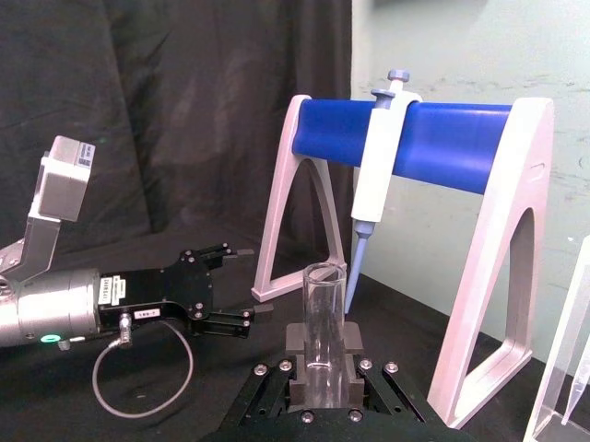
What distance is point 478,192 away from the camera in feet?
0.928

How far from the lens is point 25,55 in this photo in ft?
1.780

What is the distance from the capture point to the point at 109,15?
588 millimetres

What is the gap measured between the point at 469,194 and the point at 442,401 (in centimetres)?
50.8

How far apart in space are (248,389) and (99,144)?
64.1 cm

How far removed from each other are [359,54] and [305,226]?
17.07 inches

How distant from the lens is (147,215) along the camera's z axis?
2.411 feet

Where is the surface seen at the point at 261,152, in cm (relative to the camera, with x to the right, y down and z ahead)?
(-7.5, -15.8, 82.5)

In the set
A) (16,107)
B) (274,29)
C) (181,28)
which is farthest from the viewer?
(274,29)

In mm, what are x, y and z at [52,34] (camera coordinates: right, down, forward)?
(-371, -287, 551)

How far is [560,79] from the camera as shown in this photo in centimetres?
55.6

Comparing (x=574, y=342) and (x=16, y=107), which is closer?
(x=574, y=342)

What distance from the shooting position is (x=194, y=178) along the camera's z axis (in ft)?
2.511

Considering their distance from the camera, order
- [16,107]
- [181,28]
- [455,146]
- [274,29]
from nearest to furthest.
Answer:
[455,146], [16,107], [181,28], [274,29]

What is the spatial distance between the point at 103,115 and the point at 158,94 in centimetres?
10.4

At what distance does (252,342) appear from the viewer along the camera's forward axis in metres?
0.432

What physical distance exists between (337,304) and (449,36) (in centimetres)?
70.8

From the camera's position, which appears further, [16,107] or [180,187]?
[180,187]

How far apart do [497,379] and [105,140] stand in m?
0.679

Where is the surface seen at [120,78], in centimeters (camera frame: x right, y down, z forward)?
(-30.3, -24.9, 62.6)

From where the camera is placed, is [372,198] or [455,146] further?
[372,198]

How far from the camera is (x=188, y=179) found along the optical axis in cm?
75.9

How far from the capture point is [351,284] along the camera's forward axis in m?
0.361
